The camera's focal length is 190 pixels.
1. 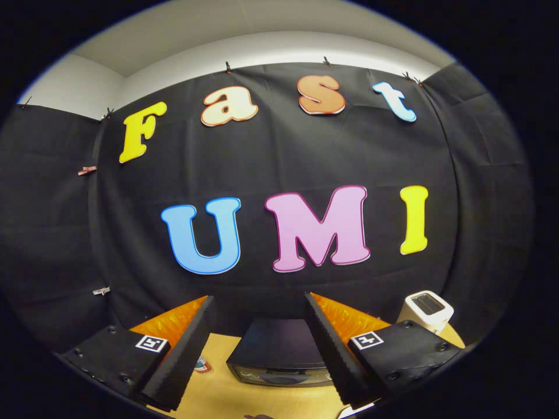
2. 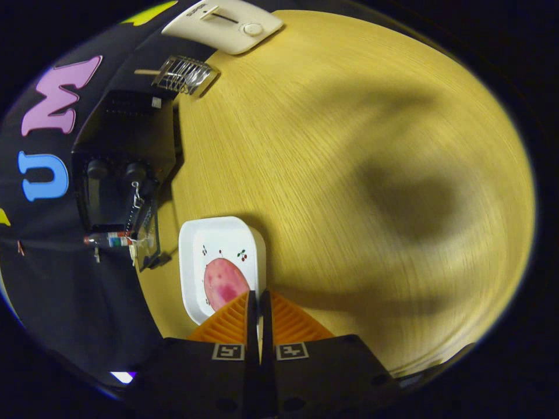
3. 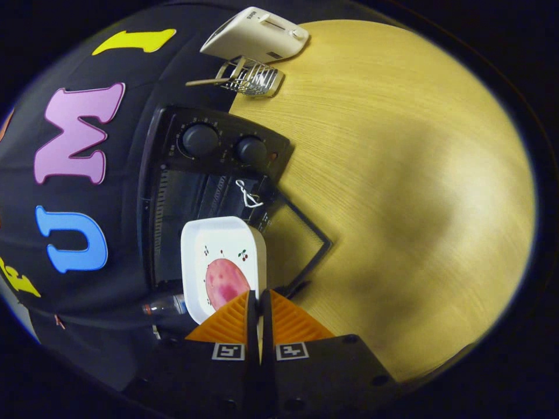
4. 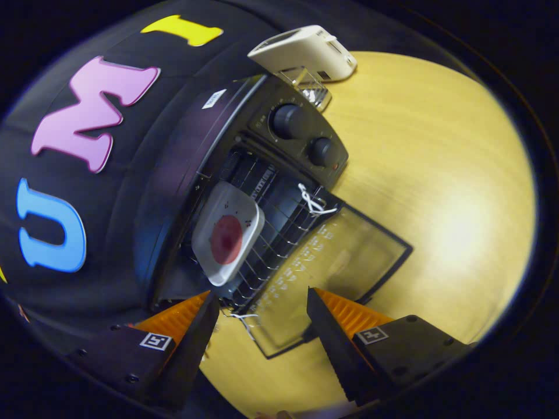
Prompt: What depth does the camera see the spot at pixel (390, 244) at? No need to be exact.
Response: 8 inches

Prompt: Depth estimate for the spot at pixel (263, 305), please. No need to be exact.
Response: 10 inches

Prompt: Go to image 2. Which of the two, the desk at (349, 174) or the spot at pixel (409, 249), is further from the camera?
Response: The desk at (349, 174)

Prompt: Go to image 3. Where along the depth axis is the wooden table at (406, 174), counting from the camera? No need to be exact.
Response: 6 inches

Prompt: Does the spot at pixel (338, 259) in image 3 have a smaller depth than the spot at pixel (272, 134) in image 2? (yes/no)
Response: No

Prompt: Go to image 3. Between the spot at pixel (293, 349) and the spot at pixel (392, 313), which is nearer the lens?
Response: The spot at pixel (293, 349)

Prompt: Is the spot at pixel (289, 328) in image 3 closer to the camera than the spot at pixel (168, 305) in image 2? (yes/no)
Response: Yes

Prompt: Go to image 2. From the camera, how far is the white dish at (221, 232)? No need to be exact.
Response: 8 inches

